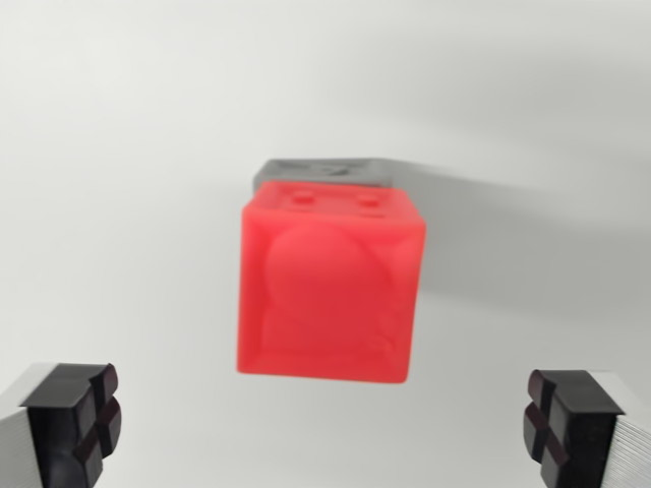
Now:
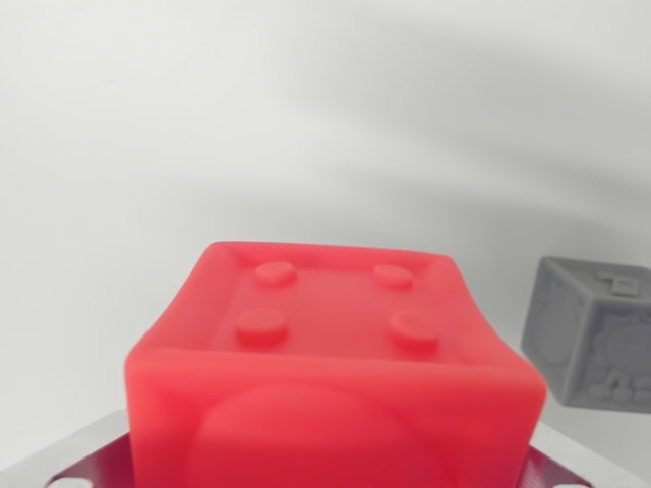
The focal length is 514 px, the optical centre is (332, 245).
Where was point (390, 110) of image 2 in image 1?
[54, 17]
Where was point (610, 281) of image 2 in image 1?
[312, 169]
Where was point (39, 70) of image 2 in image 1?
out of view
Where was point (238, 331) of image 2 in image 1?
moved
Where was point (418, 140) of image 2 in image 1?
[94, 47]
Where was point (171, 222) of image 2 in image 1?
out of view
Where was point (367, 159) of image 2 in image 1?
[47, 75]
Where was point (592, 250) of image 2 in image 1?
[313, 145]
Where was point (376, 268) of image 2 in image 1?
moved
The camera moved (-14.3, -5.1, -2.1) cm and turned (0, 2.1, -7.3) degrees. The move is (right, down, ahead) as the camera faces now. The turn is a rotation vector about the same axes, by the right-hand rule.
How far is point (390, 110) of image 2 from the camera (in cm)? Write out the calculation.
Same point in image 1: (54, 17)
Lens distortion: small
Without the rotation = (54, 17) rotated by (0, -2.1, 7.3) degrees = (61, -23)
Disparity in x = 61 - 390 = -329 px
Pixels from centre = 61 - 332 = -271 px
Depth = (focal length · move right - pixels from centre · move ahead) / disparity = (514 · (-14.3) - (-271) · (-2.1)) / (-329) = (-7350.2 - 569.1) / (-329) = -7919.3 / (-329) = 24.1 cm
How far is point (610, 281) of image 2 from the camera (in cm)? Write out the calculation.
Same point in image 1: (312, 169)
Lens distortion: small
Without the rotation = (312, 169) rotated by (0, -2.1, 7.3) degrees = (303, 166)
Disparity in x = 303 - 610 = -307 px
Pixels from centre = 303 - 332 = -29 px
Depth = (focal length · move right - pixels from centre · move ahead) / disparity = (514 · (-14.3) - (-29) · (-2.1)) / (-307) = (-7350.2 - 60.9) / (-307) = -7411.1 / (-307) = 24.1 cm
